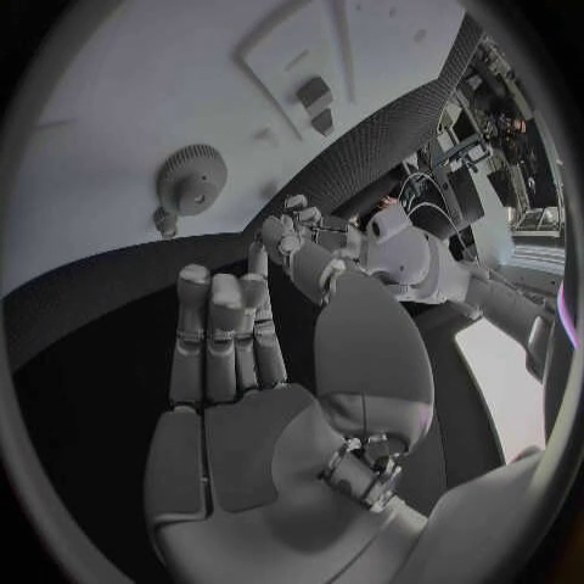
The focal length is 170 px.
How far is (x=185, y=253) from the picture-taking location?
0.227m

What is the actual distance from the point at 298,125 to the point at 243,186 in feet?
0.277

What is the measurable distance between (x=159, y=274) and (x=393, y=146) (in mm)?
533

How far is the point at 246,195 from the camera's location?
0.635 ft

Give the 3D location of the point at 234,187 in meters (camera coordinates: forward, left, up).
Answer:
(0.166, 0.061, 0.094)

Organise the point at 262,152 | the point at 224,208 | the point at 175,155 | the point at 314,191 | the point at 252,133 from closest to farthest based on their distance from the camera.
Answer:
1. the point at 175,155
2. the point at 252,133
3. the point at 262,152
4. the point at 224,208
5. the point at 314,191

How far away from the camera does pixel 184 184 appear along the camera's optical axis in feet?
0.326

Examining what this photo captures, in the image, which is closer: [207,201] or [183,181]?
[183,181]

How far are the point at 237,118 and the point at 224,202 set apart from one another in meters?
0.096

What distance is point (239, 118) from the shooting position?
0.305 ft

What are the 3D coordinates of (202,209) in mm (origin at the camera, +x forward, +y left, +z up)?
(128, 77, 59)

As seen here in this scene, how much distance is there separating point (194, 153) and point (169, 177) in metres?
0.022

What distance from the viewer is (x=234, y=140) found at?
0.358 feet

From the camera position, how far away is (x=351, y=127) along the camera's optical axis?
16.8cm

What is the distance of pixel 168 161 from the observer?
0.084 meters

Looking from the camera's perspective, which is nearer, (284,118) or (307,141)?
(284,118)

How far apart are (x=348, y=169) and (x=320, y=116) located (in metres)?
0.228

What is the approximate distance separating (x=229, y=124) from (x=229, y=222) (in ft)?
0.463

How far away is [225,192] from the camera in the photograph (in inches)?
6.42

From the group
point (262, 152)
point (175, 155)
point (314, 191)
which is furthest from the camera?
point (314, 191)

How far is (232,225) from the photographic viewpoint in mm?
243

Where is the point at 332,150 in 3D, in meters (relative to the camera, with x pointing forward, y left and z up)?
(0.210, -0.069, 0.174)

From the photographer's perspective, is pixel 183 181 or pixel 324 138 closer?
pixel 183 181
